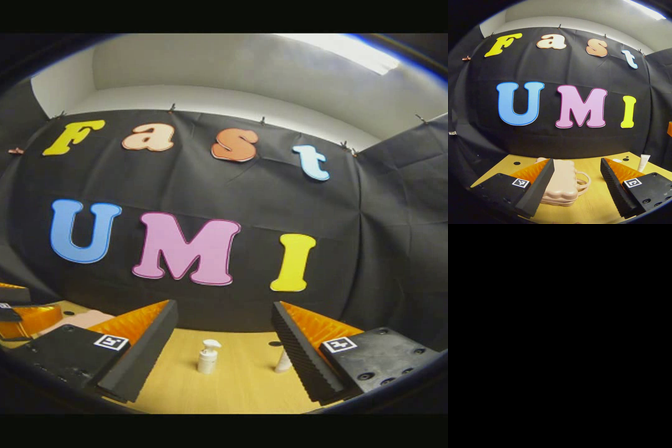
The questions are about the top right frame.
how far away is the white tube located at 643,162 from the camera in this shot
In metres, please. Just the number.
0.347
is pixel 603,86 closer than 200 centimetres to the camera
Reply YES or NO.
YES
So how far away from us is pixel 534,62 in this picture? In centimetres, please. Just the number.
66.5
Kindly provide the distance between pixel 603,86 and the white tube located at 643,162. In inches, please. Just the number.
27.0
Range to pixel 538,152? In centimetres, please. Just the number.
69.8
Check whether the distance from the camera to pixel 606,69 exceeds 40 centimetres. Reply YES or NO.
YES
